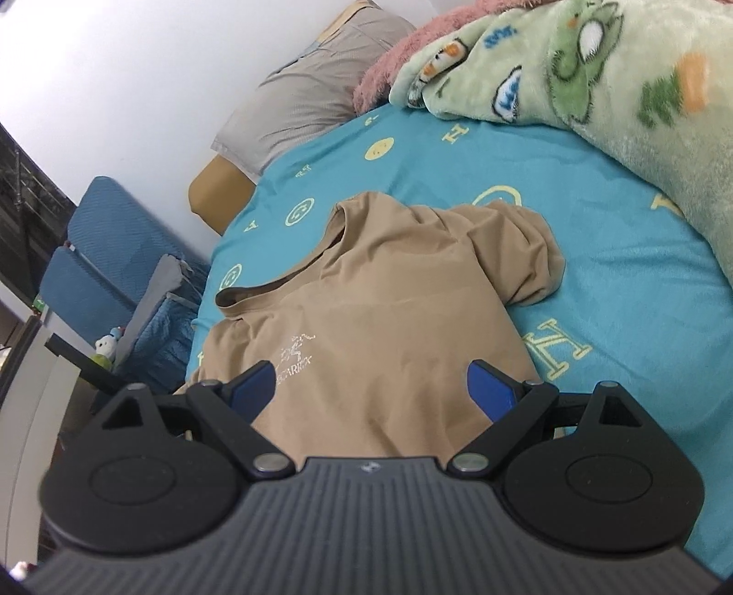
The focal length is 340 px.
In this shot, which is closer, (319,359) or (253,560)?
(253,560)

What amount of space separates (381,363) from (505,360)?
9.7 cm

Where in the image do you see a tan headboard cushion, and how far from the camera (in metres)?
(215, 187), 0.962 metres

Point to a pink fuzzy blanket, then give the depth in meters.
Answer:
[390,54], 0.657 meters

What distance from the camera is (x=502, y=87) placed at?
371mm

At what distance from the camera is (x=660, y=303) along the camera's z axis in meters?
0.174

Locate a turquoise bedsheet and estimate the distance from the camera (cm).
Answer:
(618, 256), 21.3 cm

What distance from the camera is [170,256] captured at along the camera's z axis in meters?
1.108

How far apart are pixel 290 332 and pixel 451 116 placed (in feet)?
1.362

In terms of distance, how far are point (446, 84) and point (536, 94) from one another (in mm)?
195

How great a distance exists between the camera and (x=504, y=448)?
0.060 meters

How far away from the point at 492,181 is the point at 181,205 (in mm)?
1138

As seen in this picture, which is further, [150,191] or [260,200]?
[150,191]

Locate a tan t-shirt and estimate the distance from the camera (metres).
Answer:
[390,311], 0.288 metres

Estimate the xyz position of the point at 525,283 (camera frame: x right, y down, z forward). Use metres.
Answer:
(0.122, -0.001, 0.253)

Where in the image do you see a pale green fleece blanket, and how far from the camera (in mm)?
(596, 68), 204 mm

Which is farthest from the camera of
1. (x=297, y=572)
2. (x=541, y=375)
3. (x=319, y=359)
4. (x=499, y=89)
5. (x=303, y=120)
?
(x=303, y=120)

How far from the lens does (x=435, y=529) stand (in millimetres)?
40

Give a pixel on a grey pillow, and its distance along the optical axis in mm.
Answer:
(311, 100), 815 mm

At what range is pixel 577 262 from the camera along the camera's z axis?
9.55 inches

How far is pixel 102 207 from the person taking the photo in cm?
97.7

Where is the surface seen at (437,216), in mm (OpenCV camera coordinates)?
(69, -73, 354)

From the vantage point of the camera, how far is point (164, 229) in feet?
3.732
